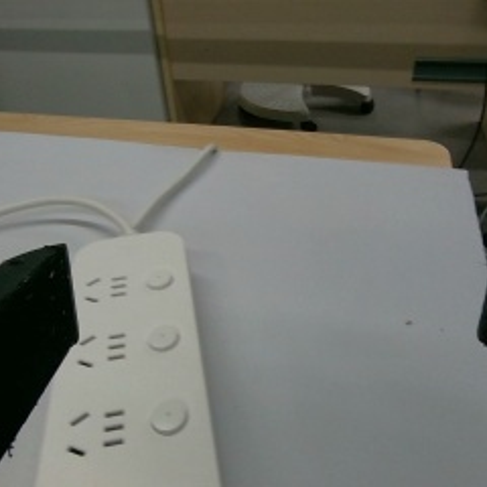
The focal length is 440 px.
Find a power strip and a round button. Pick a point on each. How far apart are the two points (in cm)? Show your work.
Power strip: at (128, 437), depth ≈ 16.8 cm
Round button: at (171, 410), depth ≈ 17.4 cm
Difference across the image ≈ 1.8 cm
Depth difference = 17.4 - 16.8 = 0.6 cm
Distance = sqrt(difference across the image^2 + depth difference^2) = sqrt(1.8^2 + 0.6^2) = 1.9 cm
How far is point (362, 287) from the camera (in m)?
0.27
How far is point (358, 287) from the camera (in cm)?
26.7
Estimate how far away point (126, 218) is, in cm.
34.0
